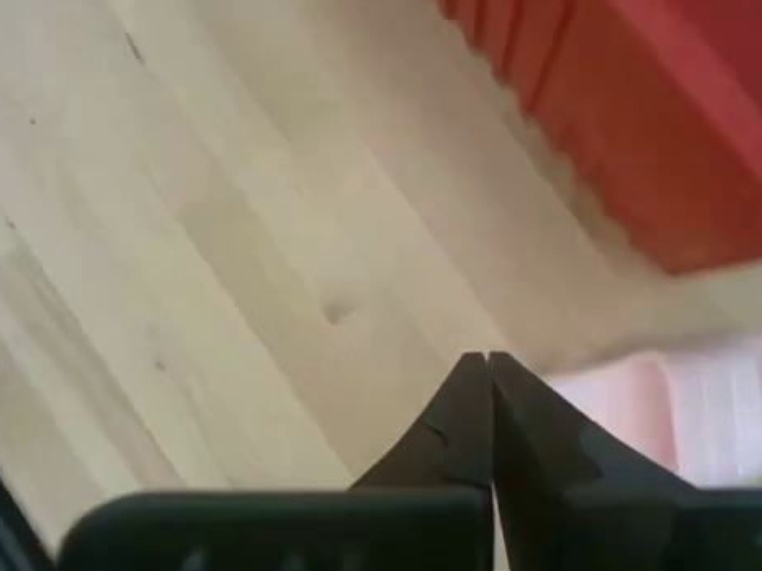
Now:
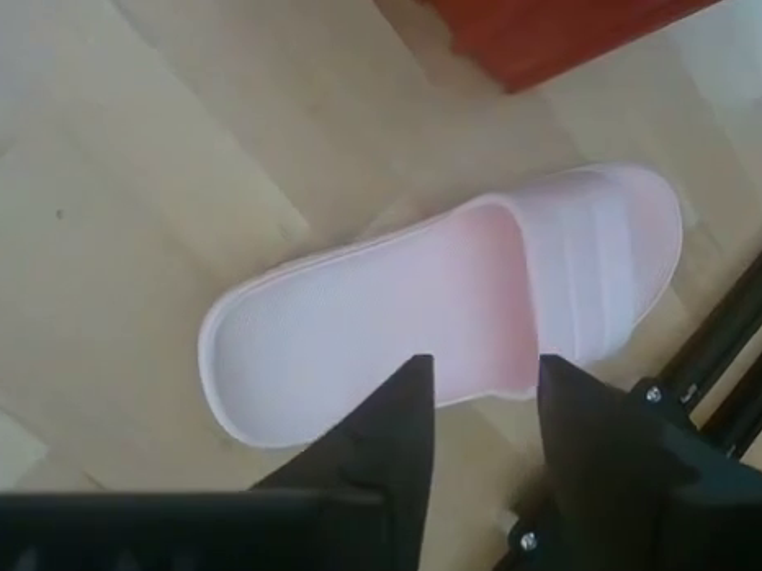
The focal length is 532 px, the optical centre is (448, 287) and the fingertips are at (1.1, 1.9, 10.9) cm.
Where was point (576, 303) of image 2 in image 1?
[711, 436]
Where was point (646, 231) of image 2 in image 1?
out of view
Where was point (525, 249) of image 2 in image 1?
[672, 392]
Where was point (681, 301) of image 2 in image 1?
out of view
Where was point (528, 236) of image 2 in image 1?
[674, 383]
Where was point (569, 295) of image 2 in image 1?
[706, 429]
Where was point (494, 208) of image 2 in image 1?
[651, 360]
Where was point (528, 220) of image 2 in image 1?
[674, 371]
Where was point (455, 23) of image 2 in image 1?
[633, 231]
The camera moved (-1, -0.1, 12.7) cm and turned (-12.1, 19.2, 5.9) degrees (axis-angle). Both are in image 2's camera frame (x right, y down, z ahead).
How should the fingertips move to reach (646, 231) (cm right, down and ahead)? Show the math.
Same point in image 1: out of view, so can't triangulate
Depth ≈ 27.6 cm
Right of the camera = (x - centre x) * depth / focal length = (646 - 448) * 27.6 / 532 = 10.3 cm
Down from the camera = (y - centre y) * depth / focal length = (231 - 287) * 27.6 / 532 = -2.9 cm
From the fingertips = (right, down, depth) - fingertips = (10.3, -2.9, 27.6) - (1.1, 1.9, 10.9) = (9.2, -4.8, 16.7) cm
Would closing now pinch that exact spot? no
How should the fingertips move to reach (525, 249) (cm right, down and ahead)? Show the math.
Same point in image 1: (672, 392)
Lens distortion: small
Without the rotation = (672, 392) rotated by (12.1, -19.2, -5.9) degrees = (483, 261)
Parallax in x = 483 - 525 = -42 px
Pixels from centre = 483 - 448 = 35 px
Depth = (focal length * move right - pixels from centre * move ahead) / parallax = (532 * (-1) - 35 * 12.7) / (-42) = (-532 - 444.5) / (-42) = -976.5 / (-42) = 23.2 cm
Right of the camera = (x - centre x) * depth / focal length = (525 - 448) * 23.2 / 532 = 3.4 cm
Down from the camera = (y - centre y) * depth / focal length = (249 - 287) * 23.2 / 532 = -1.7 cm
From the fingertips = (right, down, depth) - fingertips = (3.4, -1.7, 23.2) - (1.1, 1.9, 10.9) = (2.3, -3.6, 12.3) cm
Would closing now pinch that exact spot? no
